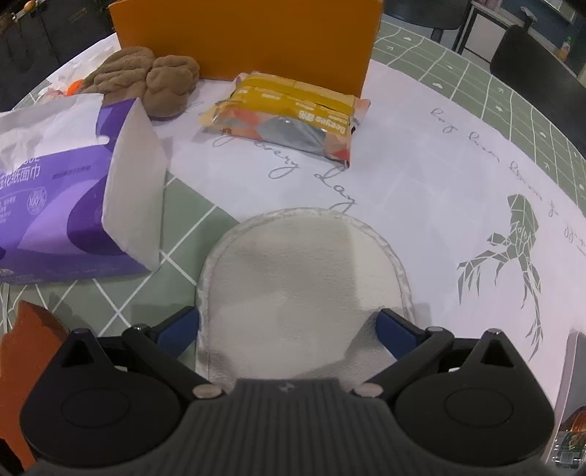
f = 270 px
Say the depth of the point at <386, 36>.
From the lens, the point at <386, 36> is about 344 mm away.
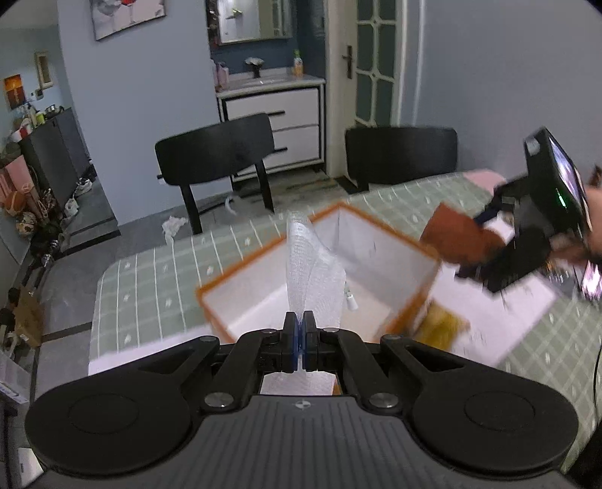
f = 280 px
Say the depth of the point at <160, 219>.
From the lens, the point at <160, 219> is about 1884 mm away.
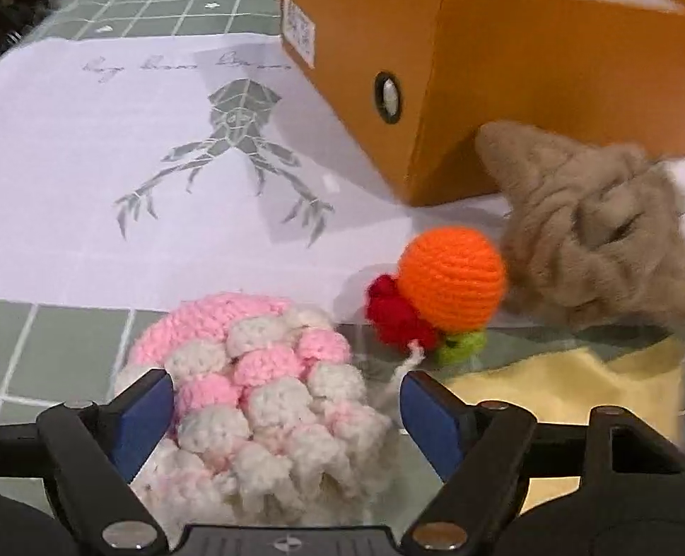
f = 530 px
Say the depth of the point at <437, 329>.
From the lens, the point at <437, 329> is about 191 mm away.
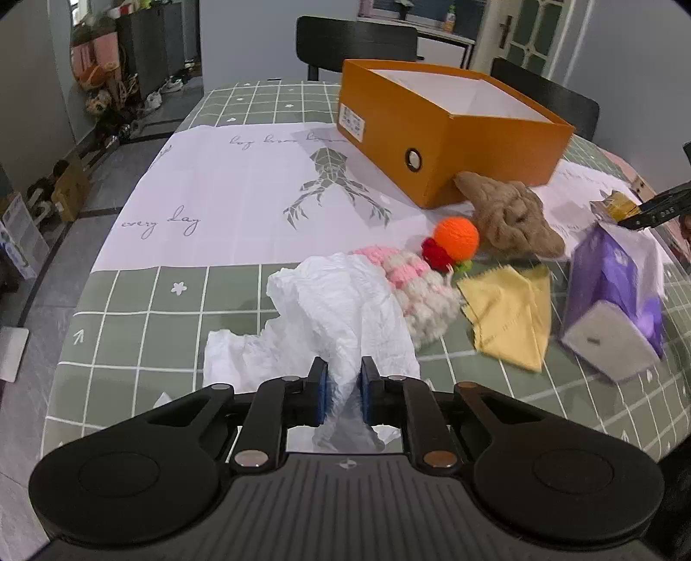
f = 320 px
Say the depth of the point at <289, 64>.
From the lens, the point at <289, 64> is about 1591 mm away.
